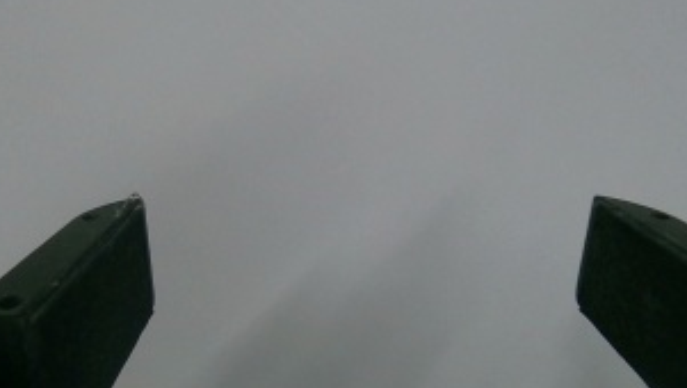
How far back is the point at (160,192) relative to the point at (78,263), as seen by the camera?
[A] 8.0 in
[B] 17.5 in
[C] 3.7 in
[C]
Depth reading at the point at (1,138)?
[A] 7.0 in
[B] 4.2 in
[A]
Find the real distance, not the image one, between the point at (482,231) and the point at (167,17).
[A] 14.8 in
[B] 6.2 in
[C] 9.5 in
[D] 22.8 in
[B]
